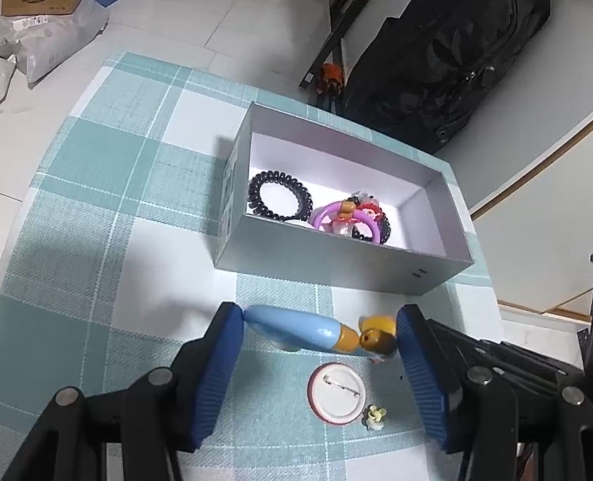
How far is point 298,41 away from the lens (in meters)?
1.333

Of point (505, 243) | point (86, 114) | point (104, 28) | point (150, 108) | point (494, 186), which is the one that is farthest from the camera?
point (104, 28)

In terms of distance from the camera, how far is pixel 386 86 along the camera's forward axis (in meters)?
0.511

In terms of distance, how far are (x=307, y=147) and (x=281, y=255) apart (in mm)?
97

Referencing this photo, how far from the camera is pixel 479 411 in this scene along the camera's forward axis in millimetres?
61

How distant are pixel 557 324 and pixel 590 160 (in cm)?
114.2

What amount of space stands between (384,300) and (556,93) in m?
0.413

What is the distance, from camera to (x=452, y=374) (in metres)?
0.075

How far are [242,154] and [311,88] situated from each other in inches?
40.82

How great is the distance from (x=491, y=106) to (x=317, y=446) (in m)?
0.565

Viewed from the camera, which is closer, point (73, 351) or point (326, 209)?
point (73, 351)

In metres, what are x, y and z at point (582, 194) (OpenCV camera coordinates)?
(0.501, -0.076, 0.423)

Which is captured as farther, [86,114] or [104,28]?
[104,28]

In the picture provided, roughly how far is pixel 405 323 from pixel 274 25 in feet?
5.239

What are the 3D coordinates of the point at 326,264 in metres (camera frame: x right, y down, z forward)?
(0.019, 0.016, 0.212)

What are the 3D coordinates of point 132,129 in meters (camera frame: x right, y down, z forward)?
(-0.130, -0.085, 0.229)

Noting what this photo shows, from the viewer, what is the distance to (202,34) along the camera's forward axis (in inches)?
41.50

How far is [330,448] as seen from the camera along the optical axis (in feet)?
0.586

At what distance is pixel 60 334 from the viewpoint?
0.472ft

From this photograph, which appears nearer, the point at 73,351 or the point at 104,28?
the point at 73,351

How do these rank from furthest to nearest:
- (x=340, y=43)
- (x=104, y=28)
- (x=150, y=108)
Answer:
1. (x=340, y=43)
2. (x=104, y=28)
3. (x=150, y=108)

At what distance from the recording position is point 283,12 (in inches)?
57.08

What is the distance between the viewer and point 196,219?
0.722 feet
